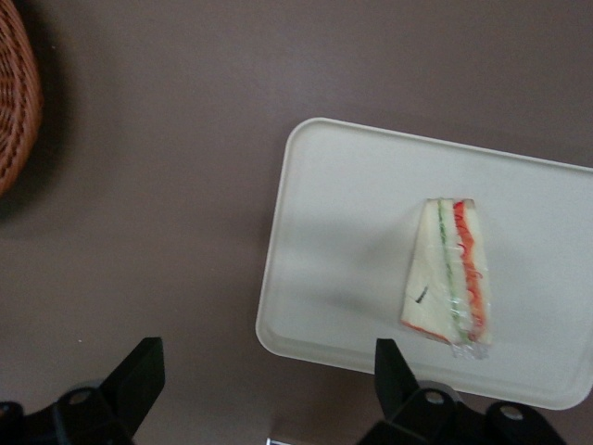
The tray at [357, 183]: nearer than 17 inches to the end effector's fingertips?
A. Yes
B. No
A
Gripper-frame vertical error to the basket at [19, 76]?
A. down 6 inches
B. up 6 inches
B
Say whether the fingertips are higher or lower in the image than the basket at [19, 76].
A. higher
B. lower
B
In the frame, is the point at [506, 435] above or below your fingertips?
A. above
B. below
B
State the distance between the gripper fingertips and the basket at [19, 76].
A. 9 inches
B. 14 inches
B
